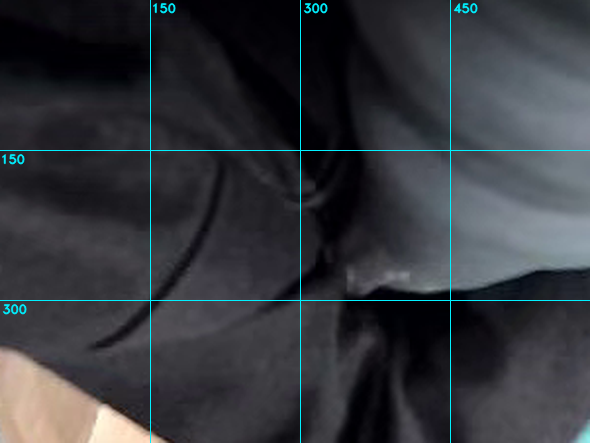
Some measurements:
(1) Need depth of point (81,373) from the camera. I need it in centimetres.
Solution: Around 9.5cm
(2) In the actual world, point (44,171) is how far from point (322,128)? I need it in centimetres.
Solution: Around 3.7cm
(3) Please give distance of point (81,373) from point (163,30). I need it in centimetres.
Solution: Around 5.4cm
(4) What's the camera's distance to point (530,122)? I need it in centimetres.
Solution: Around 7.2cm
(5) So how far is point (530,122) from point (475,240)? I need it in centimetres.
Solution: Around 1.9cm
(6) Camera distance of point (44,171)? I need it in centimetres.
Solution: Around 7.6cm
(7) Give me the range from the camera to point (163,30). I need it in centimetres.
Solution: Around 7.7cm
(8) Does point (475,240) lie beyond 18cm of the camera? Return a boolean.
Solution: False
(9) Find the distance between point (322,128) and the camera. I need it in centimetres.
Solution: Around 8.6cm
